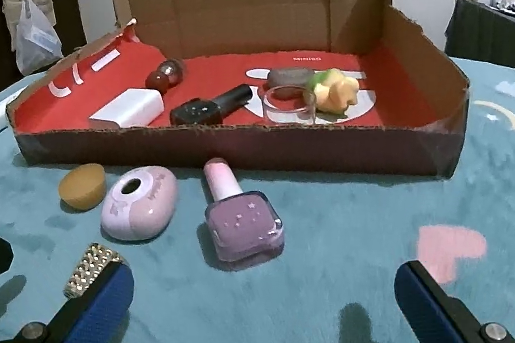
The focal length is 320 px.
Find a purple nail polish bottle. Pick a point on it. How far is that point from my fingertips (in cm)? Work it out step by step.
Where the fingertips would meet: at (265, 260), depth: about 12.9 cm
Purple nail polish bottle: at (240, 225), depth: about 15.4 cm
Forward = object depth - fingertip depth = 15.4 - 12.9 = 2.5 cm
Right of the fingertips: about -1.2 cm
Down from the fingertips: about -1.1 cm
Distance = sqrt(forward^2 + right^2 + down^2) = sqrt(2.5^2 + (-1.2)^2 + (-1.1)^2) = 3.0 cm
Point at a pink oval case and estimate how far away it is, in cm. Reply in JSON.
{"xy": [139, 210], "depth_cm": 16.1}
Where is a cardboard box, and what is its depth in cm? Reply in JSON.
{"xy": [240, 145], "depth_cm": 19.2}
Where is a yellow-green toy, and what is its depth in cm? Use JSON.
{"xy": [334, 87], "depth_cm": 24.1}
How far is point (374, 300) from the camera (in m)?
0.132
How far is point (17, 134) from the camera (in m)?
0.215
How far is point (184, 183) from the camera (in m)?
0.210
